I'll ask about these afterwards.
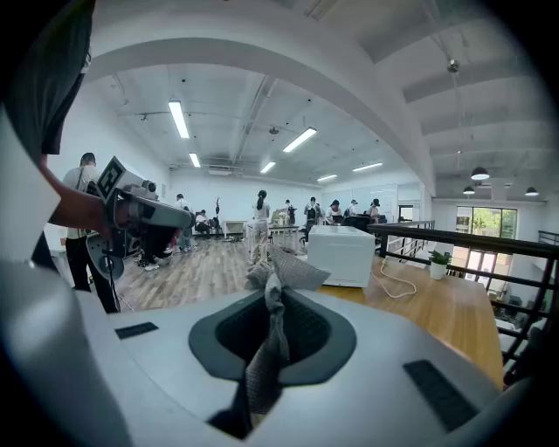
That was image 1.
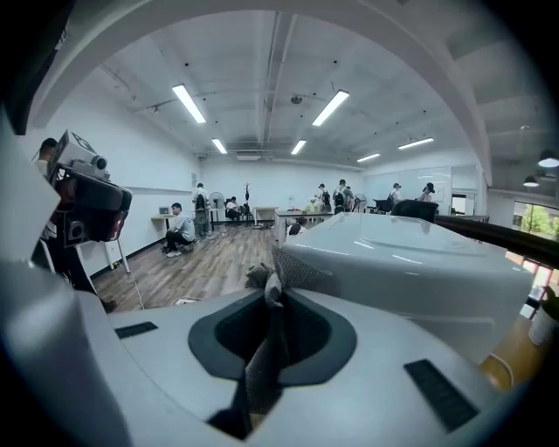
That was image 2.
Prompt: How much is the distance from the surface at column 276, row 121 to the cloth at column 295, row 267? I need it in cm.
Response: 463

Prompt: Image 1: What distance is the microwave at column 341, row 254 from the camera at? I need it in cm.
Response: 55

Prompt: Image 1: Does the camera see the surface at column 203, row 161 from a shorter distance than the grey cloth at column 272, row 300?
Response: No

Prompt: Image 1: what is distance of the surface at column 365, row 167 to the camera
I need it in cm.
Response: 408

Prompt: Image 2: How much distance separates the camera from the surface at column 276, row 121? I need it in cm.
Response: 351

